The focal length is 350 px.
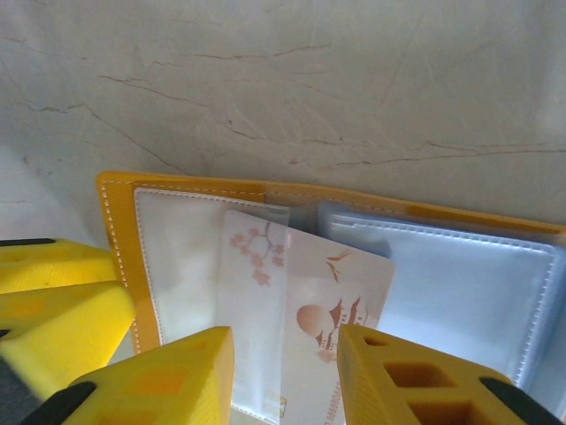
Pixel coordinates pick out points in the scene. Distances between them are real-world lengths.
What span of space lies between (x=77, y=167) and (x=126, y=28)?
2.63 inches

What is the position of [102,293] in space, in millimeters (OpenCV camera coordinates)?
(-58, 26, 113)

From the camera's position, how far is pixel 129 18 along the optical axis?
116 mm

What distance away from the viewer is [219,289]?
0.407ft

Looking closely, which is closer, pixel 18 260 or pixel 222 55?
pixel 222 55

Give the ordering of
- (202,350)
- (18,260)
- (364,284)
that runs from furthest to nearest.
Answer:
(18,260)
(364,284)
(202,350)

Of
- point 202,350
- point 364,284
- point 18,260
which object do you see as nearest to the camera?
point 202,350

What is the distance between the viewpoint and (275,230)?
0.106 meters

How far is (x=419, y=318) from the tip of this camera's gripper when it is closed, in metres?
0.040

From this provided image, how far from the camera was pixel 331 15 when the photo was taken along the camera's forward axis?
3.56 inches

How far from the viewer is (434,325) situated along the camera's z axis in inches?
3.88

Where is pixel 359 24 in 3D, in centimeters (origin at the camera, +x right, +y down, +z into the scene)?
(2.1, -4.8, 8.8)

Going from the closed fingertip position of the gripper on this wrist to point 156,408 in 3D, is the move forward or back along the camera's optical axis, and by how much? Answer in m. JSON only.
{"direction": "back", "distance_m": 0.035}

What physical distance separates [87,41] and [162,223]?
73mm

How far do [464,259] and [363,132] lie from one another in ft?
0.143

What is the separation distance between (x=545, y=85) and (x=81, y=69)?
5.85 inches

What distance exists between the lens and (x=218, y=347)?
0.254ft

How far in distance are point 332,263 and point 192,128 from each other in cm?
6.6

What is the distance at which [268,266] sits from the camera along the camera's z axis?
0.365 feet

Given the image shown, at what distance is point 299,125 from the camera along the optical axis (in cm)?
10.4

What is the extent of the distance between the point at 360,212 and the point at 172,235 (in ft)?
0.217

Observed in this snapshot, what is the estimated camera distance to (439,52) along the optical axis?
0.274 feet

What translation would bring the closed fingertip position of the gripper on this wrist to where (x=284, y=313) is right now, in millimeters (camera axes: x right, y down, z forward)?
(0, -2, 23)

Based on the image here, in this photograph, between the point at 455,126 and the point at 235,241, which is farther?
the point at 235,241

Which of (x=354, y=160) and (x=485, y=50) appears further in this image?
(x=354, y=160)

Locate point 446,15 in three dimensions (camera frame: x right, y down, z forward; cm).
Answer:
(3.9, -4.6, 8.0)

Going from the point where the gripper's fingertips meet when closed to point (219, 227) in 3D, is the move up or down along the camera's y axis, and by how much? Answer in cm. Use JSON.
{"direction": "up", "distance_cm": 3.1}
